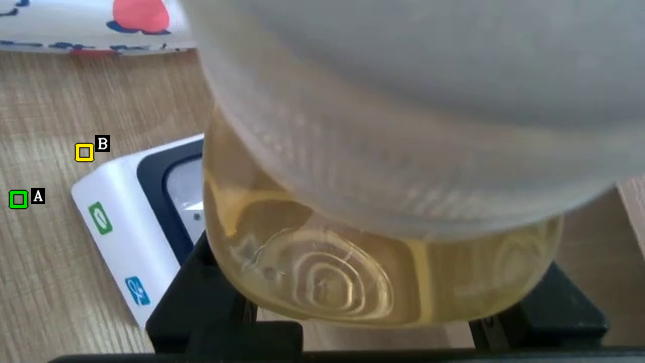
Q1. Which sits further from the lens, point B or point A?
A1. point B

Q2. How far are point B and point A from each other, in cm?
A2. 4.2 centimetres

